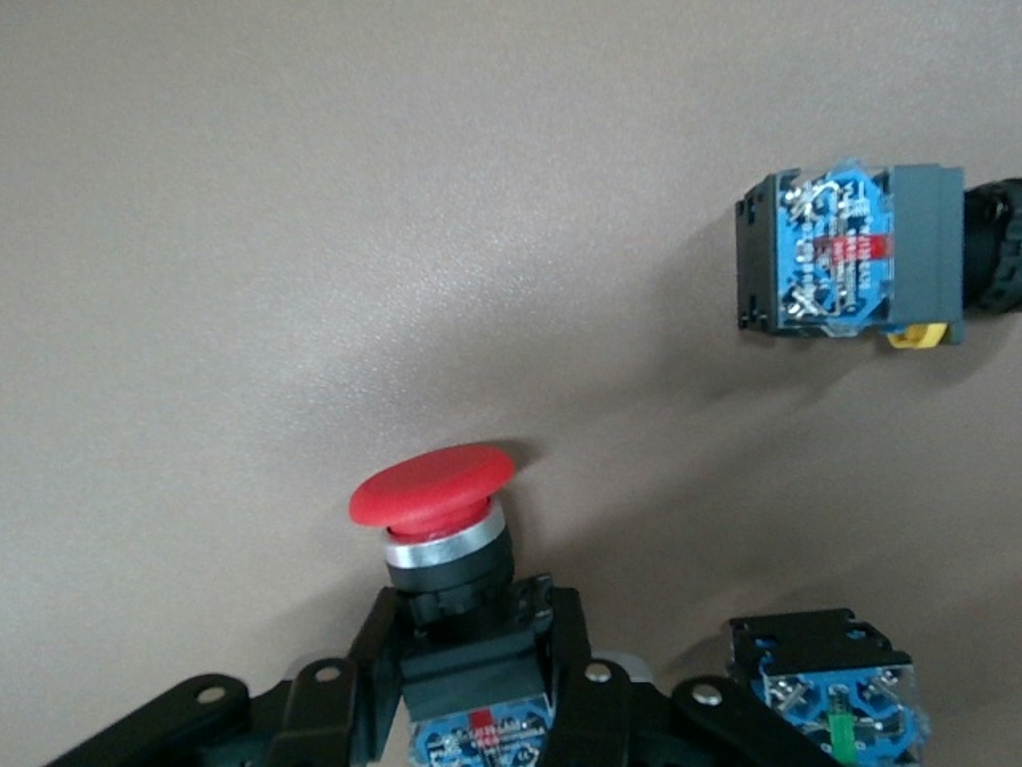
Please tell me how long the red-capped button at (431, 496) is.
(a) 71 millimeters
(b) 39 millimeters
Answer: b
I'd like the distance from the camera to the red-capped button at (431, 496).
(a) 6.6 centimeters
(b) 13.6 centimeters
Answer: b
